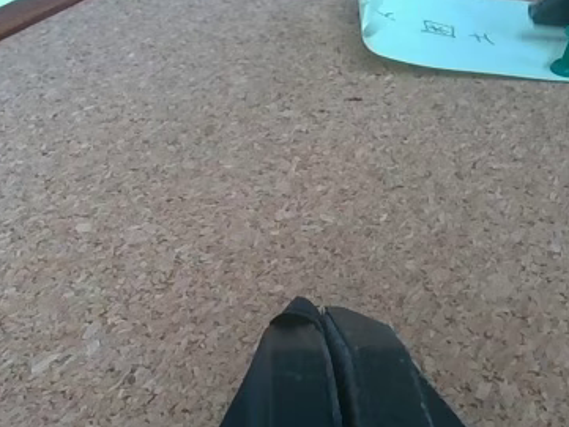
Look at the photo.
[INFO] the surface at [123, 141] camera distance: 6.3 inches
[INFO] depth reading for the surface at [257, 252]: 5.0 inches
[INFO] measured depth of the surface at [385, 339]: 3.4 inches
